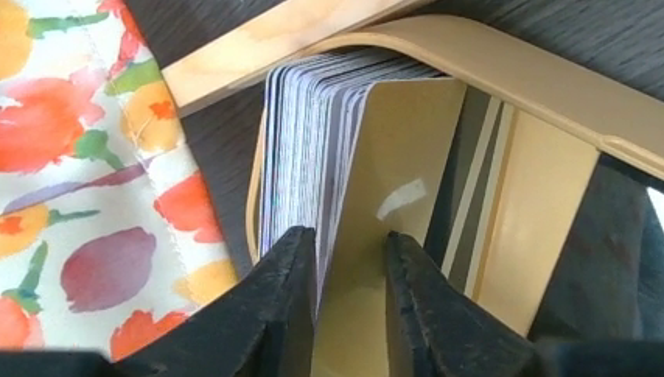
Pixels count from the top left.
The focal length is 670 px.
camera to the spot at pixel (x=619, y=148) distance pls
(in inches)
Approximately 5.1 in.
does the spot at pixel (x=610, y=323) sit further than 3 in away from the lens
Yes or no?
Yes.
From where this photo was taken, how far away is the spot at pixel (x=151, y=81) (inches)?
Roughly 7.9 in from the viewpoint.
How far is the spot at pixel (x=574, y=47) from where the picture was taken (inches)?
6.7 in, roughly.
